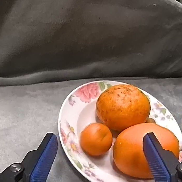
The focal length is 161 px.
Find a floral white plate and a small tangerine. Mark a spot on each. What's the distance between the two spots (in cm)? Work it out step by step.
Floral white plate: at (75, 113), depth ≈ 20.7 cm
Small tangerine: at (96, 139), depth ≈ 17.2 cm
Difference in the image plane ≈ 3.8 cm
Depth difference = 20.7 − 17.2 = 3.5 cm
Distance = √(difference in the image plane² + depth difference²) = √(3.8² + 3.5²) = 5.2 cm
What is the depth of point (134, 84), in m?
0.335
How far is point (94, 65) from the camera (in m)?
0.304
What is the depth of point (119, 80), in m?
0.330
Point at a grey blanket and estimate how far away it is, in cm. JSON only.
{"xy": [24, 24], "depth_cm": 18.9}
